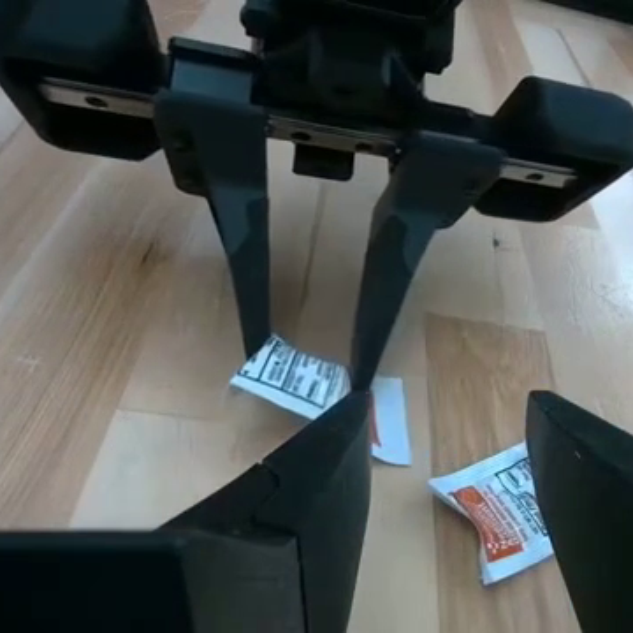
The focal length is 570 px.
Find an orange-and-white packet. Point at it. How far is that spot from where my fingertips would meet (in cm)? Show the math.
Where the fingertips would meet: at (453, 421), depth ≈ 11.0 cm
Orange-and-white packet: at (486, 491), depth ≈ 15.9 cm
Forward = object depth - fingertip depth = 15.9 - 11.0 = 4.9 cm
Right of the fingertips ≈ 1.4 cm
Down from the fingertips ≈ 2.8 cm
Straight-line distance = √(forward² + right² + down²) = √(4.9² + 1.4² + 2.8²) = 5.8 cm
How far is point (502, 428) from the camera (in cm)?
17.7
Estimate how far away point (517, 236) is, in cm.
25.2
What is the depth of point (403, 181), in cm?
16.5
